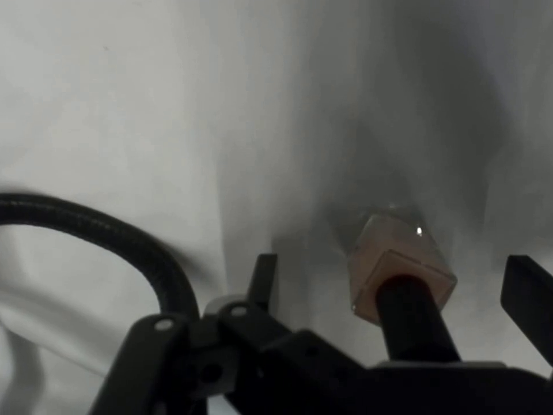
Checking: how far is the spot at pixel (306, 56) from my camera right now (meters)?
0.158 m
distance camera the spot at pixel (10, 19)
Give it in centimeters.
16.9 cm
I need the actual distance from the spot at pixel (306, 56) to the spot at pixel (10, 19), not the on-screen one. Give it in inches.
4.4 in
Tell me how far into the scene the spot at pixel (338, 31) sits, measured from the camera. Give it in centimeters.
15.4 cm
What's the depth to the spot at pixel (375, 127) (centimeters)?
16.2 cm
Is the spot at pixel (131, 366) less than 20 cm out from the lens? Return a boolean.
true
